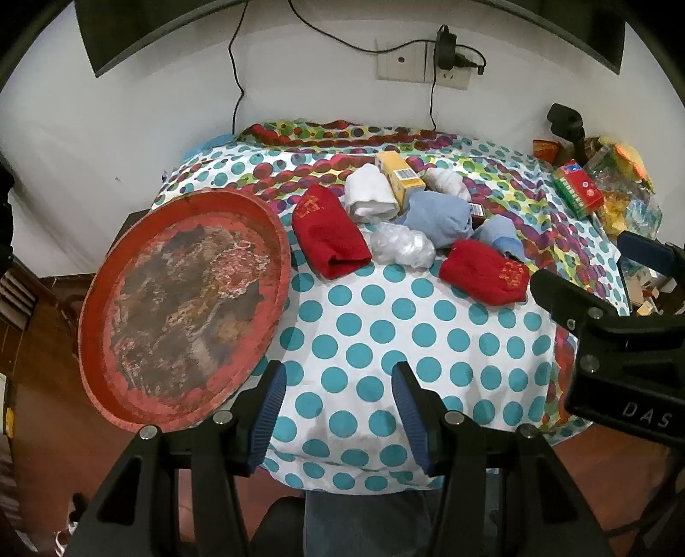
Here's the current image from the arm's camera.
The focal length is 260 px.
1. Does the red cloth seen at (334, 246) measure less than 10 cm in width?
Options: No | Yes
Yes
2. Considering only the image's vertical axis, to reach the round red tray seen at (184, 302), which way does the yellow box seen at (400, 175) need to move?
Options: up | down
down
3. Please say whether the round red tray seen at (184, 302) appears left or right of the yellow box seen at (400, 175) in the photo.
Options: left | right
left
